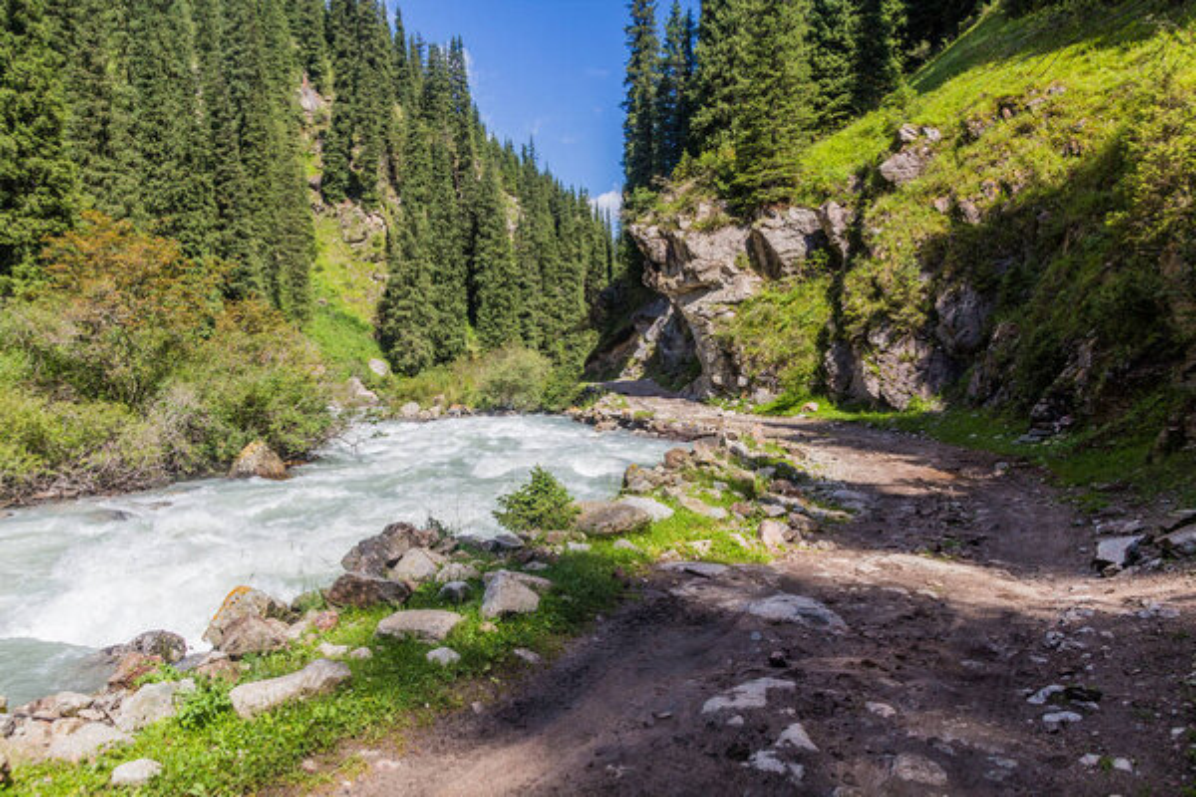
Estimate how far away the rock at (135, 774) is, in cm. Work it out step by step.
Endpoints: (109, 779), (162, 767)
Real size ≈ 37.9 cm
Size in pixels = sqrt((162 - 109)^2 + (779 - 767)^2) = 54 px
Focal length ≈ 540 px
Depth = focal length * real size / size in pixels = 540 * 37.9 / 54 = 379.0 cm
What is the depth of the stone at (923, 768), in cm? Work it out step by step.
Endpoints: (892, 764), (947, 775)
Real size ≈ 33.8 cm
Size in pixels = sqrt((947 - 892)^2 + (775 - 764)^2) = 56 px
Depth = focal length * real size / size in pixels = 540 * 33.8 / 56 = 325.9 cm
